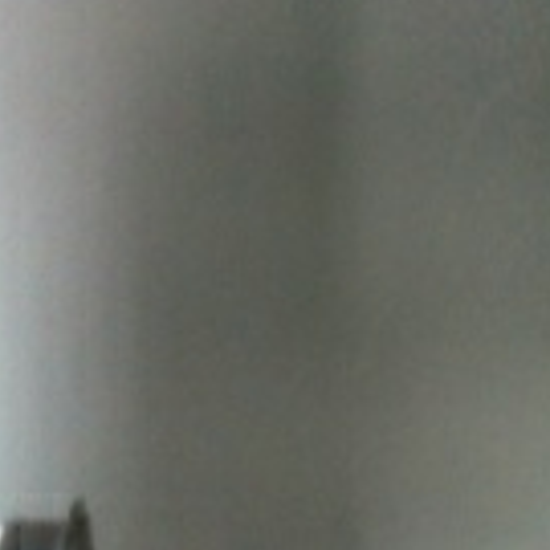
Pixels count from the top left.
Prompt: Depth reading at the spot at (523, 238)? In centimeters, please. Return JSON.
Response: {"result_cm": 13.9}

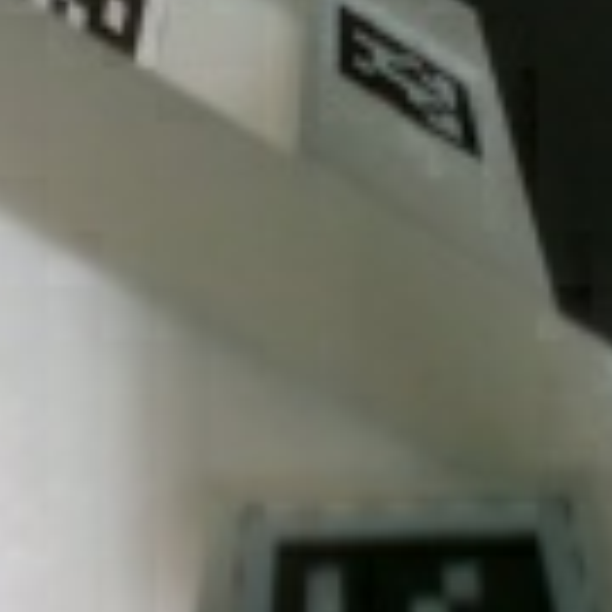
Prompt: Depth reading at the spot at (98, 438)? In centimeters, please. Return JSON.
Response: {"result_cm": 9.5}

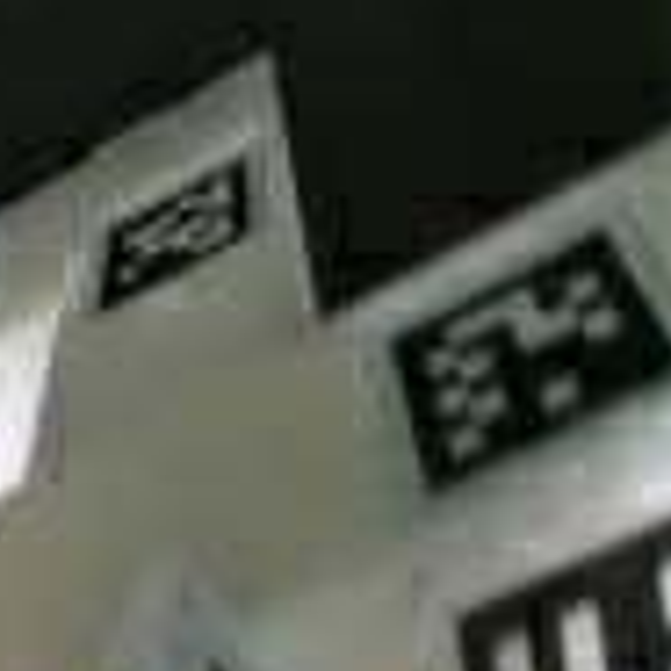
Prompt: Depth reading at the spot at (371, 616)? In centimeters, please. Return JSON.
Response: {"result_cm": 8.8}

